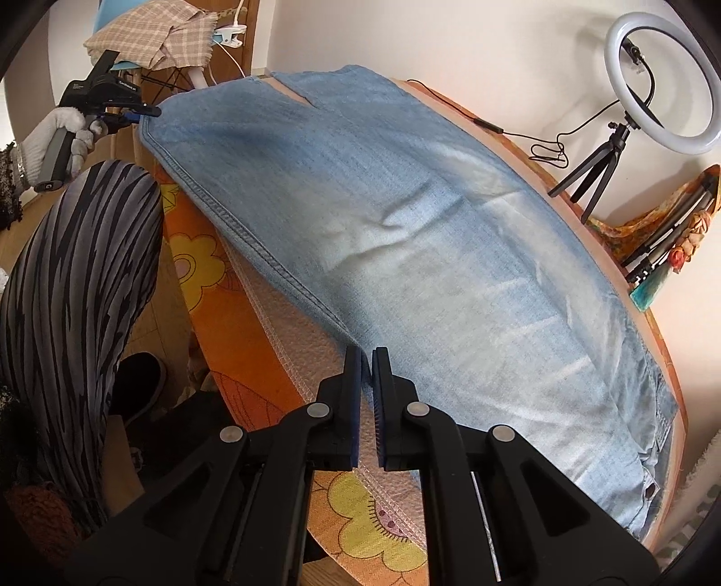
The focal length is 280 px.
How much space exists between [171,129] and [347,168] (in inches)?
8.88

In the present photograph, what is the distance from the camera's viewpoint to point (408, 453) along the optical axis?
6.5 cm

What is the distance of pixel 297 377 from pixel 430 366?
3.21 inches

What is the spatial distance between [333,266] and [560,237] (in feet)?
1.04

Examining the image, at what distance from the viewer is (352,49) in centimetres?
74.2

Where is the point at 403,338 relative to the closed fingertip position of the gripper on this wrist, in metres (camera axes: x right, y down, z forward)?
(0.025, -0.002, 0.044)

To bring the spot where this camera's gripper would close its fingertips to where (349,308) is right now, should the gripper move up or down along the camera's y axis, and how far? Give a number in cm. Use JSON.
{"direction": "up", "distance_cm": 2.2}

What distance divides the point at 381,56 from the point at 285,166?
2.552ft

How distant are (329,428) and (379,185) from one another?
20.5 centimetres

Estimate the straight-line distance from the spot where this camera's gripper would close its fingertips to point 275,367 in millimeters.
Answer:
55

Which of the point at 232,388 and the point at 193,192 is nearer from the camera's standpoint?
the point at 232,388

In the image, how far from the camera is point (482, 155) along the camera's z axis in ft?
1.18

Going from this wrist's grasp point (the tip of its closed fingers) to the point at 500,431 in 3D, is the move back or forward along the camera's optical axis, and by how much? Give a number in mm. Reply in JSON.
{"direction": "back", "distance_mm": 64}

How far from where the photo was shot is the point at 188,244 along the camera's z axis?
175 millimetres

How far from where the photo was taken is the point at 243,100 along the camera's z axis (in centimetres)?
29.2

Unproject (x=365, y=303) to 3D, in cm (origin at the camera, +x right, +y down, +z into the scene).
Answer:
(0.2, 1.2, 18.0)

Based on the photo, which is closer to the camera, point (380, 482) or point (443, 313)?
point (380, 482)

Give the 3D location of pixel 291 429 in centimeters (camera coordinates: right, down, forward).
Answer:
(-2.0, 4.0, 6.8)

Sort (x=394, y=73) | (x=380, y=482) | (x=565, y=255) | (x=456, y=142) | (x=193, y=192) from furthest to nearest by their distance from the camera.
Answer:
(x=394, y=73) > (x=456, y=142) > (x=565, y=255) > (x=193, y=192) > (x=380, y=482)

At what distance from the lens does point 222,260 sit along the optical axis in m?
0.17

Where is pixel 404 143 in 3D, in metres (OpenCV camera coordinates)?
(0.054, -0.179, 0.316)

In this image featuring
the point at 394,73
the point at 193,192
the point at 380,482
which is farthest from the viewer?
the point at 394,73

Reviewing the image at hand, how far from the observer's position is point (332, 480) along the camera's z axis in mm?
123

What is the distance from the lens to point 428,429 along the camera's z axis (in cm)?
6.9

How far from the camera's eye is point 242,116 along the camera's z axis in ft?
0.88

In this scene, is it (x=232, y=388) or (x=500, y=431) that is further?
(x=232, y=388)

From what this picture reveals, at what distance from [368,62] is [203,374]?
1008 mm
